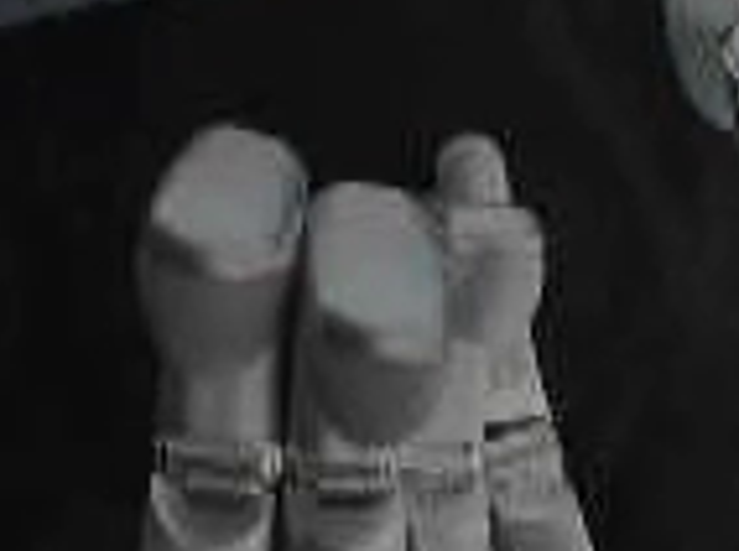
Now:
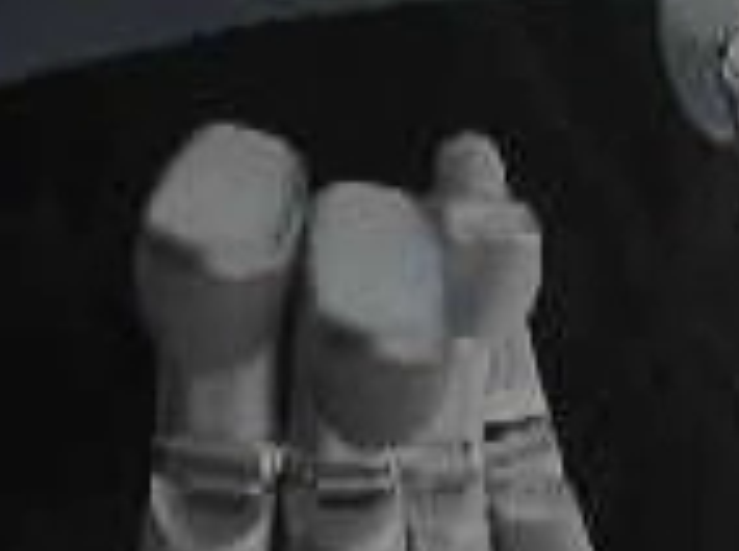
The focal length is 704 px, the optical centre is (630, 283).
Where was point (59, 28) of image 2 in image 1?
out of view
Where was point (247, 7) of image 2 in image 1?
out of view
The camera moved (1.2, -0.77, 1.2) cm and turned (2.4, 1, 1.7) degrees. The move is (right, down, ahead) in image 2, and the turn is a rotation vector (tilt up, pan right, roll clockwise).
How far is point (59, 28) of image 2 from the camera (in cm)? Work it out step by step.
Same point in image 1: out of view, so can't triangulate
Depth by eye ≈ 19.8 cm
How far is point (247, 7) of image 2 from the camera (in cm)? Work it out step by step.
Same point in image 1: out of view, so can't triangulate
Depth by eye ≈ 27.6 cm
